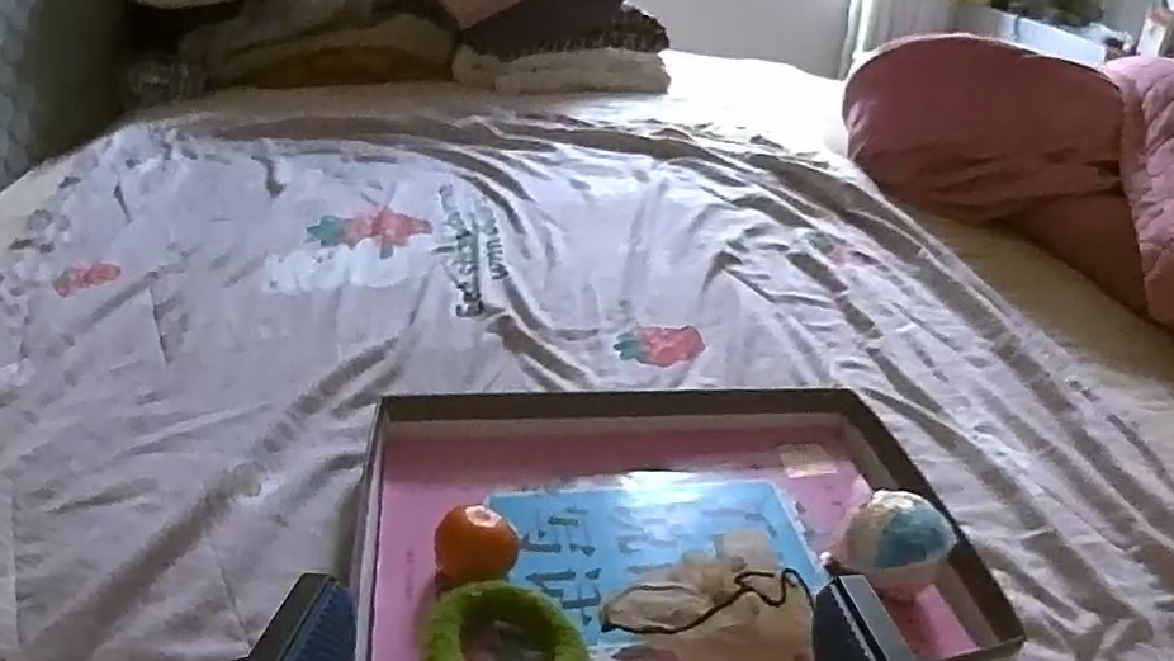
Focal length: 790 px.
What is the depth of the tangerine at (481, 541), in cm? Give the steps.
Actual size ≈ 4.1 cm
Opposite edges: (433, 551), (518, 535)
Size in the image = √((518 - 433)² + (551 - 535)²) = 86 px
Distance = focal length · actual size / size in the image = 790 · 4.1 / 86 = 37.7 cm
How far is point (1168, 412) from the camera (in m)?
0.572
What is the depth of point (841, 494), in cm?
44.8
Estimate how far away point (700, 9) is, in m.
2.779
